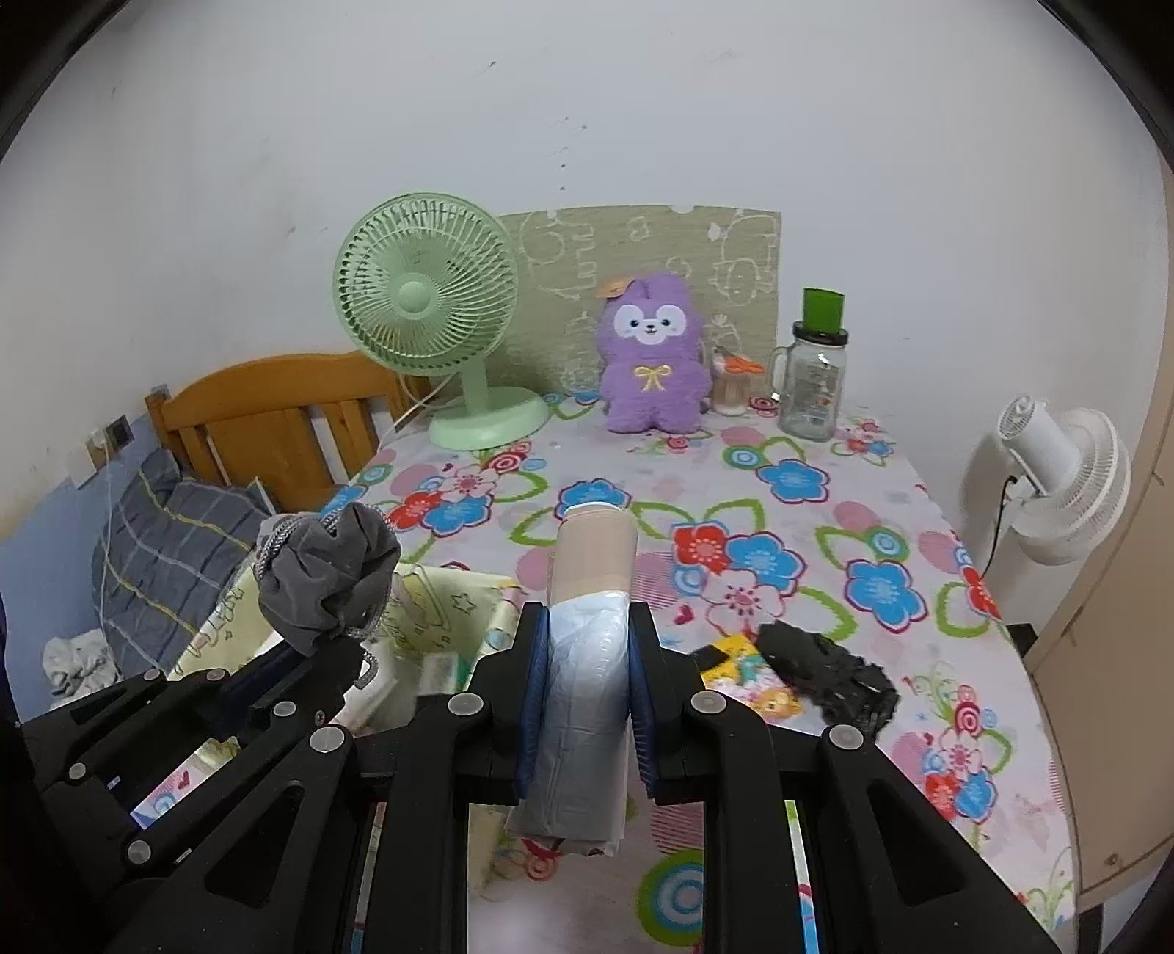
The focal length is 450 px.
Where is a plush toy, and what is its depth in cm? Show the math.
Position in the image: (654, 382)
Edges: (603, 357), (700, 351)
Size in the image = sqrt((700 - 603)**2 + (357 - 351)**2) = 97 px
Physical size ~ 12.3 cm
Distance from the camera = focal length * physical size / size in the image = 450 * 12.3 / 97 = 57.1 cm
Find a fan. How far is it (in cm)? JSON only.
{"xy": [425, 276], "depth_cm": 39.9}
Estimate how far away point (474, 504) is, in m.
0.46
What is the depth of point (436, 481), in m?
0.51
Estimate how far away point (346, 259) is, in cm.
39.3
